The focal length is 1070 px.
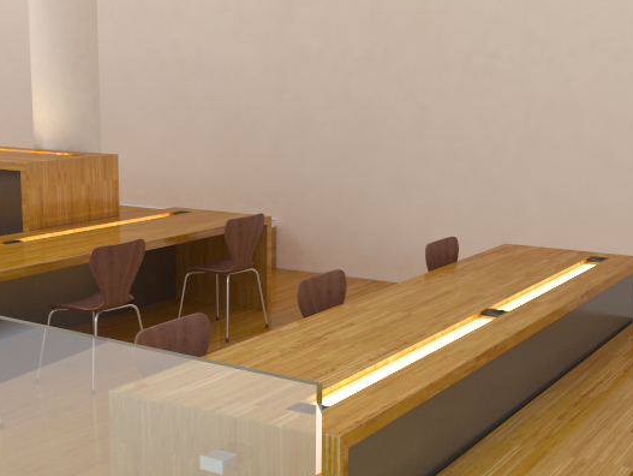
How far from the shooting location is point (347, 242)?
26.0 feet

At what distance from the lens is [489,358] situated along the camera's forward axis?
3.59m

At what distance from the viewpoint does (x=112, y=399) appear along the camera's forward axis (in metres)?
3.00

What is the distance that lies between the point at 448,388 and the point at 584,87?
4051mm

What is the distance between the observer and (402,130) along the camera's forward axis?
24.9 ft

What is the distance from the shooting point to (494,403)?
3712 millimetres

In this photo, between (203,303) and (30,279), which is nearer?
(30,279)

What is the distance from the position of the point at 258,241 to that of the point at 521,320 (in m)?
3.01

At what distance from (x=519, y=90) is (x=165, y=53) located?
2979mm

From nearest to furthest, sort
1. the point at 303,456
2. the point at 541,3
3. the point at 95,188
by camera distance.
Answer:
the point at 303,456 < the point at 95,188 < the point at 541,3

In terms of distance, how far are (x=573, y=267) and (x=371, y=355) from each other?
2007 millimetres

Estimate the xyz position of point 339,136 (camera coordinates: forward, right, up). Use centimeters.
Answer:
(785, 17, 74)

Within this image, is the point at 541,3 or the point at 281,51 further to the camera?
the point at 281,51

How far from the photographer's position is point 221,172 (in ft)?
27.7

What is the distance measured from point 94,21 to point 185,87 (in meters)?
1.58

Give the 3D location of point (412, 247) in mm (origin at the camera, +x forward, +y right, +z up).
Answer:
(7663, 694, -66)

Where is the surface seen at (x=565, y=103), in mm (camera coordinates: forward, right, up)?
(6958, 1628, 876)

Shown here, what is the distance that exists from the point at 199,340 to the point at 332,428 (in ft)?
3.30

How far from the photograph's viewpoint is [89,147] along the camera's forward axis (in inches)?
277

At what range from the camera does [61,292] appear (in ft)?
20.5

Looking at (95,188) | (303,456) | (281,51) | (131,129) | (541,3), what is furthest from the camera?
(131,129)

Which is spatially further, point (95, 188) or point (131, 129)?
point (131, 129)

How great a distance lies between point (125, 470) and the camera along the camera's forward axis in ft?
9.88
